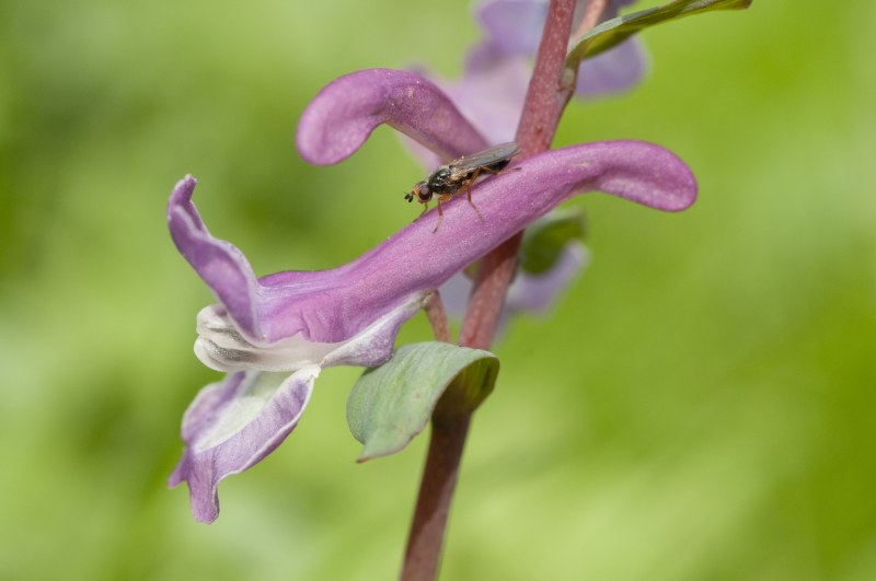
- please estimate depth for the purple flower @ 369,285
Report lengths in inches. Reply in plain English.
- Relative to the camera, the purple flower @ 369,285 sits at a depth of 2.8 inches.
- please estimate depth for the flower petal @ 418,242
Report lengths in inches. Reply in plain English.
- Relative to the camera, the flower petal @ 418,242 sits at a depth of 2.8 inches.
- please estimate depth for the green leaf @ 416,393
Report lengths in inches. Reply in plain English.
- Relative to the camera, the green leaf @ 416,393 sits at a depth of 2.6 inches.
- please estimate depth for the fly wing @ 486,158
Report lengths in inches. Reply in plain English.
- Relative to the camera, the fly wing @ 486,158 sits at a depth of 2.9 inches.
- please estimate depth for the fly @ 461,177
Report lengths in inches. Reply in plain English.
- Relative to the camera, the fly @ 461,177 sits at a depth of 2.9 inches.
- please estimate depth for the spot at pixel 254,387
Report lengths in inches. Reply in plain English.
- Relative to the camera, the spot at pixel 254,387 sits at a depth of 2.9 inches.
